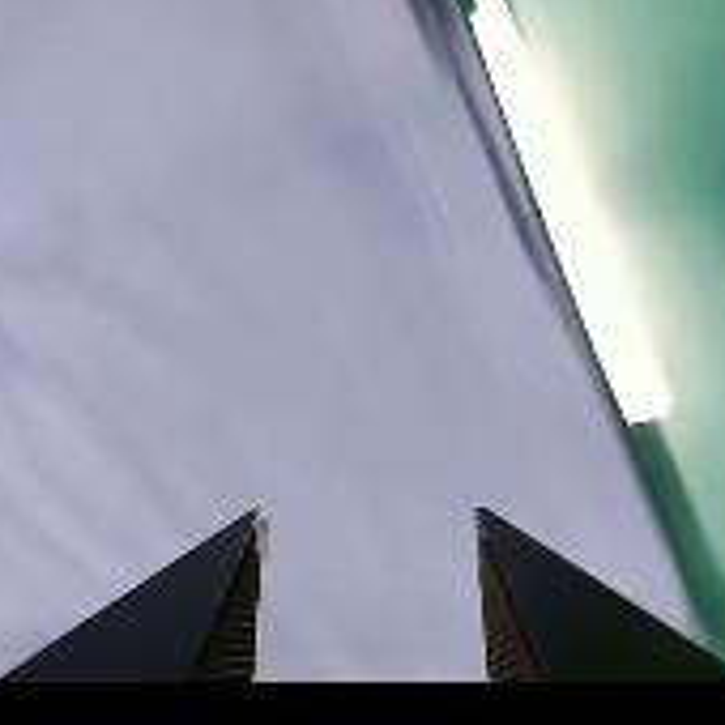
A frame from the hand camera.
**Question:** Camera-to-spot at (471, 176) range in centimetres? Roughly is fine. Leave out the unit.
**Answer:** 23

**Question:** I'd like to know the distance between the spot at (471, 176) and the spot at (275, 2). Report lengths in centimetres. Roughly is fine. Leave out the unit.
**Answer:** 6

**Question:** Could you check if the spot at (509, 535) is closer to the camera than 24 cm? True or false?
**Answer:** True.

